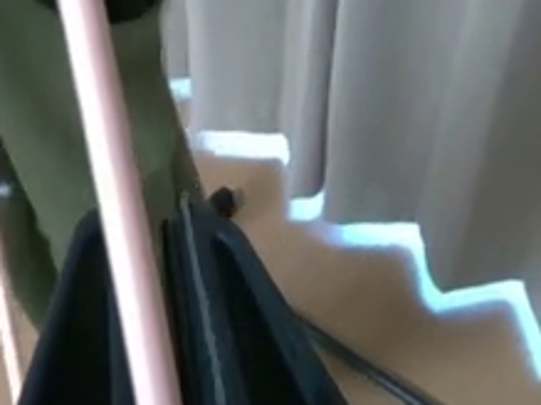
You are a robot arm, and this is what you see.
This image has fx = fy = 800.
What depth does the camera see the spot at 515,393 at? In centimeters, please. 109.6 centimeters
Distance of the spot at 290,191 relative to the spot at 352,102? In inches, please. 10.7 inches
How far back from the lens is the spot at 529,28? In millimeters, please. 787 millimeters
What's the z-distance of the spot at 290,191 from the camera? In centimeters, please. 125.3 centimeters
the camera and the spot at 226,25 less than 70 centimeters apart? no
